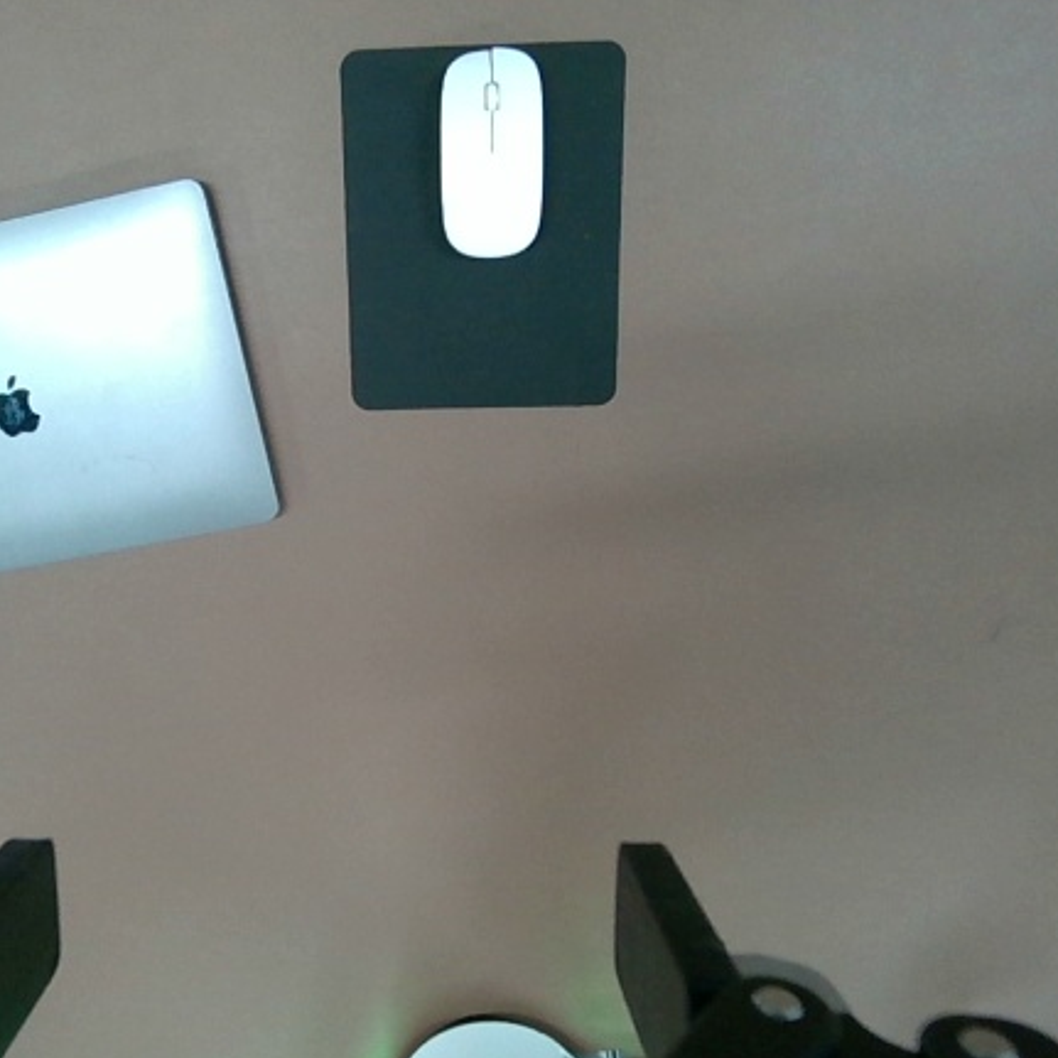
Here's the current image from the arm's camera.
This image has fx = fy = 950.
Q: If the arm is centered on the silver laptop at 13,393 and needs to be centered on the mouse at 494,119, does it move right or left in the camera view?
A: right
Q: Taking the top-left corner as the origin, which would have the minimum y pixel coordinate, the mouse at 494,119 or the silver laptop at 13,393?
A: the mouse
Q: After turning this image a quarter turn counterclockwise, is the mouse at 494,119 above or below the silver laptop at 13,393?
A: above
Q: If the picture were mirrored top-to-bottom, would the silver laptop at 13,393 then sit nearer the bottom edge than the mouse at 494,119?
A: no
